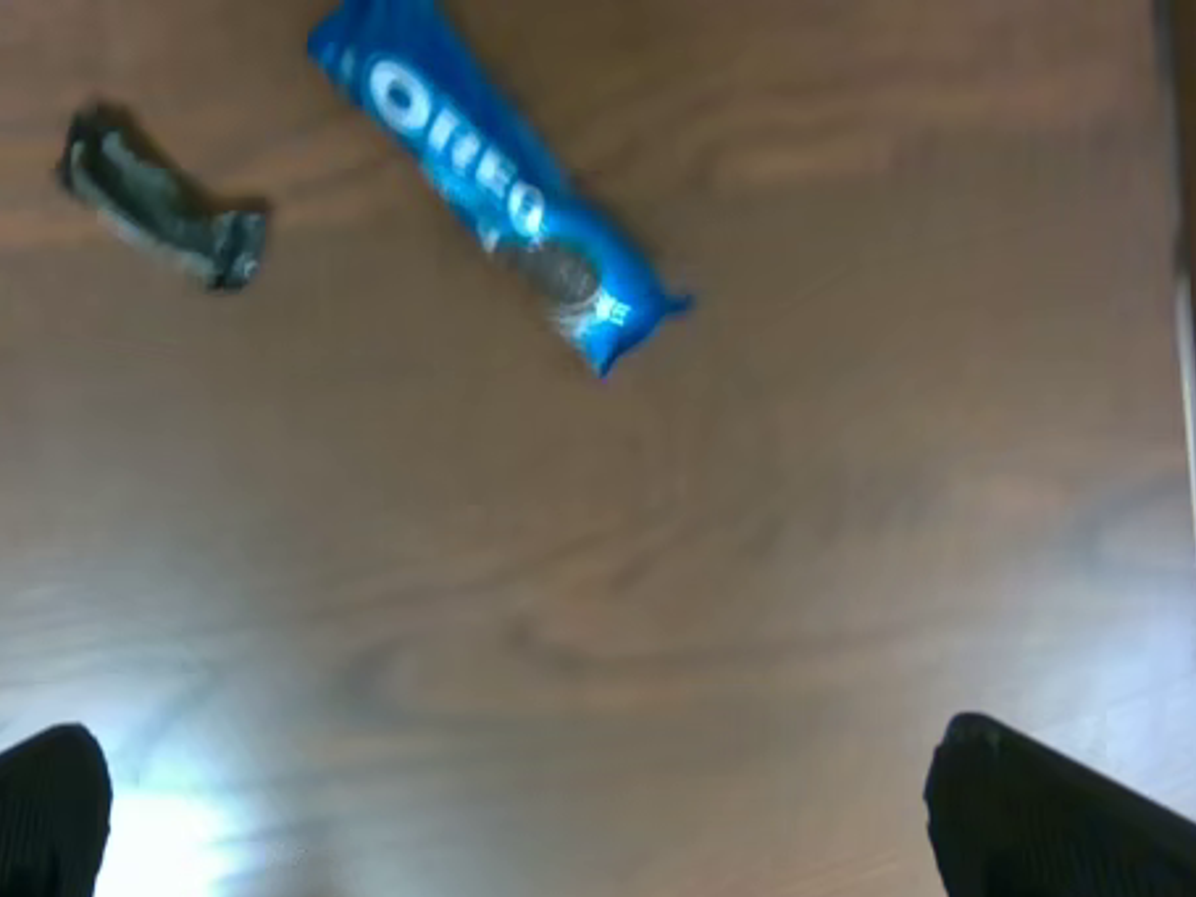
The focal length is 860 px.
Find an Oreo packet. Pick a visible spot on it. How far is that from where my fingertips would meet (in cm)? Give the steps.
Where the fingertips would meet: at (508, 782), depth: about 9.5 cm
Oreo packet: at (387, 48), depth: about 32.1 cm
Forward = object depth - fingertip depth = 32.1 - 9.5 = 22.6 cm
Right of the fingertips: about -4.6 cm
Down from the fingertips: about -19.4 cm
Total distance = sqrt(forward^2 + right^2 + down^2) = sqrt(22.6^2 + (-4.6)^2 + (-19.4)^2) = 30.1 cm
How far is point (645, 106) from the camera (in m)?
0.389
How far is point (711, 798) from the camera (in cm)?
41.2
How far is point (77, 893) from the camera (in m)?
0.090
